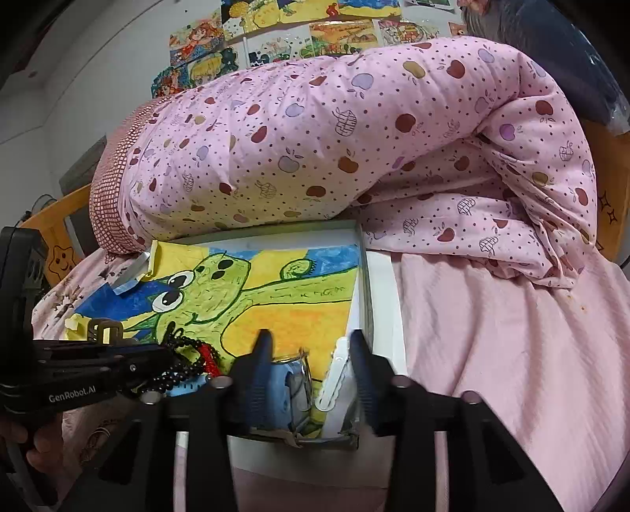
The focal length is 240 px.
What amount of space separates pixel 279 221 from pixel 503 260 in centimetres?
26.1

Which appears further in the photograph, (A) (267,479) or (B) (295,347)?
(B) (295,347)

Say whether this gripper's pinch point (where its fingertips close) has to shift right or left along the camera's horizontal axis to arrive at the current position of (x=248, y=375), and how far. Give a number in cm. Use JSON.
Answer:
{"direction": "left", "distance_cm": 2.6}

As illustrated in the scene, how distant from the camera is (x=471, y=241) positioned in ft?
0.678

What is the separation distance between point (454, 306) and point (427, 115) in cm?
16.6

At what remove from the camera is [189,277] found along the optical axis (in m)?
0.307

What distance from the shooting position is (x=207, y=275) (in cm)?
30.2

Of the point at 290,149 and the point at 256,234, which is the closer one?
the point at 290,149

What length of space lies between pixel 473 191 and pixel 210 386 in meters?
0.300

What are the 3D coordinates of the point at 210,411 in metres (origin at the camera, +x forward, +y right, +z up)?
(0.062, -0.031, -0.043)

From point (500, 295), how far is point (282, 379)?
0.644ft

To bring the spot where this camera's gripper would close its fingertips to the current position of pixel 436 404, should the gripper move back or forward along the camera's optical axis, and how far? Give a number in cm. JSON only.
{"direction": "back", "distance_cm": 6.4}

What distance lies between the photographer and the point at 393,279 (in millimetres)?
238

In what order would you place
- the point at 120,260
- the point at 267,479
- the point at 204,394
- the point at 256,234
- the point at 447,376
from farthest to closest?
the point at 120,260, the point at 256,234, the point at 447,376, the point at 267,479, the point at 204,394

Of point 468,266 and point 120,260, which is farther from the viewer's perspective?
point 120,260

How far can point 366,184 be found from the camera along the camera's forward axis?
0.225 m

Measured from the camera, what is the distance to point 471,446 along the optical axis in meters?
0.042

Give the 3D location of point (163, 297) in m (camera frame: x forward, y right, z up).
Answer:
(0.278, -0.195, -0.031)

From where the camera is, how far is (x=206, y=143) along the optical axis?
9.13 inches

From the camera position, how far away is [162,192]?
0.269 meters

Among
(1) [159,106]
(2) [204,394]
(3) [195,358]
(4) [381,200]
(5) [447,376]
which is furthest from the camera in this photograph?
(1) [159,106]

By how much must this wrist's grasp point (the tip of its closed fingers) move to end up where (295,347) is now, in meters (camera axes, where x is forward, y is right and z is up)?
(0.059, -0.013, -0.022)

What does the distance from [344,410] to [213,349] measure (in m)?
0.122

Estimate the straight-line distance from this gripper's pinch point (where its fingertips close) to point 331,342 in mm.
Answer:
62

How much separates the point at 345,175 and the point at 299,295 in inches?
4.95

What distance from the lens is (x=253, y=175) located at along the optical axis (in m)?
0.224

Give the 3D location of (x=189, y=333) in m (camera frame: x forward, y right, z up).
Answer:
(0.218, -0.122, -0.060)
